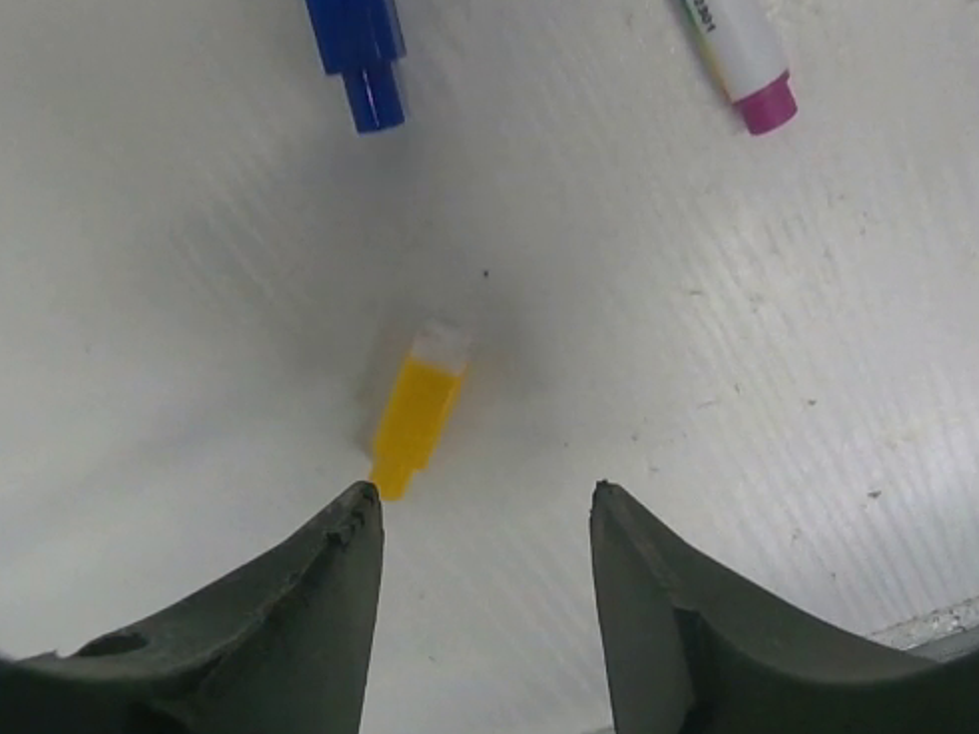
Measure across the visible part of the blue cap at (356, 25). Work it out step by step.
Real size ≈ 1.4 cm
Edges: (315, 35), (395, 16)
Size in the image = sqrt((395 - 315)^2 + (35 - 16)^2) = 82 px
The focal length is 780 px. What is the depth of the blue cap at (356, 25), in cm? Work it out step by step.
Depth = focal length * real size / size in the image = 780 * 1.4 / 82 = 13.3 cm
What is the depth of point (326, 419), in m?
0.173
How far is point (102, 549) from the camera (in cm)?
19.4
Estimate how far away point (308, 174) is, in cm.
14.9
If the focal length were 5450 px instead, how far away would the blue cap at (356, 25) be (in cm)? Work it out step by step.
Depth = focal length * real size / size in the image = 5450 * 1.4 / 82 = 93.0 cm
